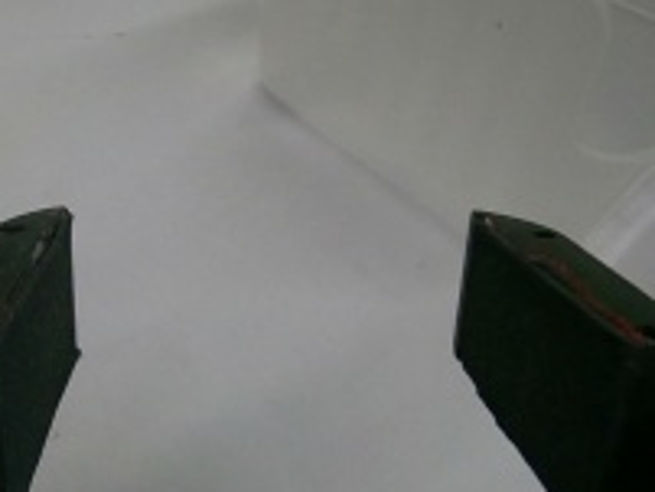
**For the log: distance between the surface at (x=360, y=229) and the surface at (x=415, y=392) (millimetres)? Just the number.**
58

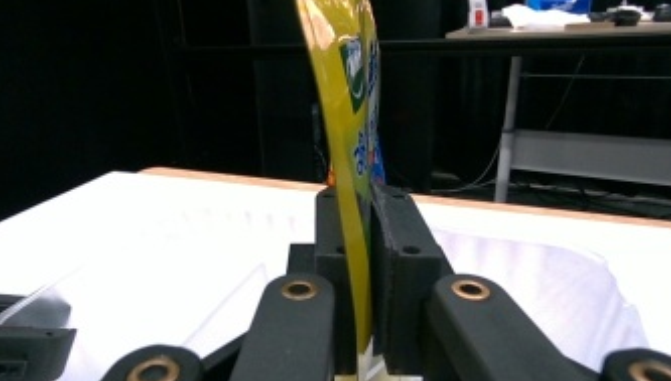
**For the log: distance between the surface at (x=125, y=71) and the surface at (x=230, y=113) (millimetres)? Just the number.**
349

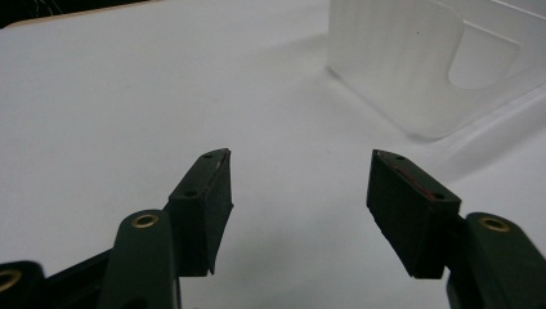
**For the log: distance between the surface at (x=304, y=106) and the surface at (x=31, y=16) (millimetres)? Just the number.**
1740

